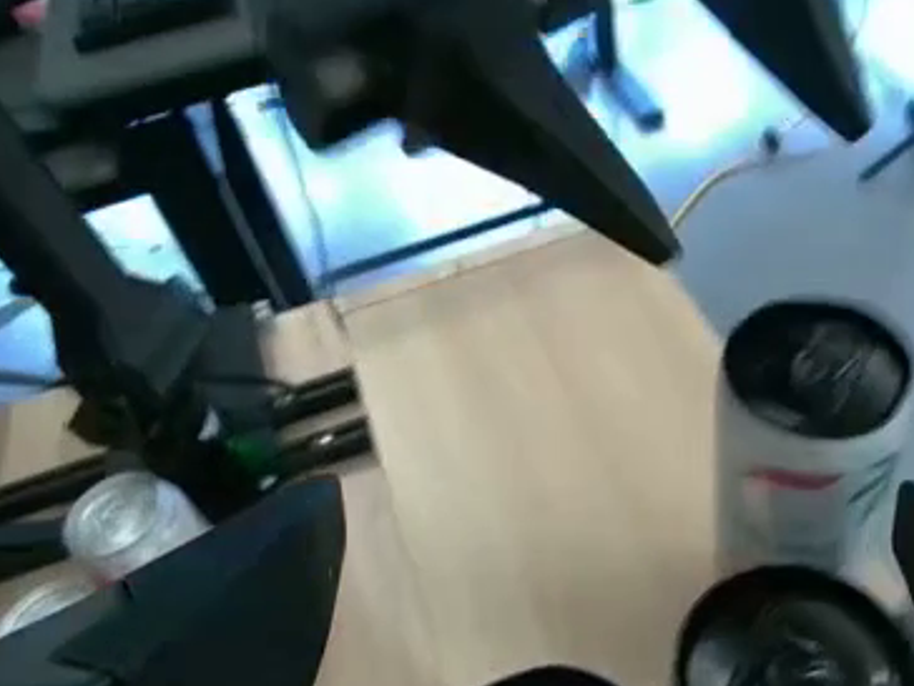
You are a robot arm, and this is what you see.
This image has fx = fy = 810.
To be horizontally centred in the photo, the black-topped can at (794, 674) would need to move left.
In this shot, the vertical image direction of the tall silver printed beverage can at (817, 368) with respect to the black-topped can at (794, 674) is up.
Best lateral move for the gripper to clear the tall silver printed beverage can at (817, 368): left.
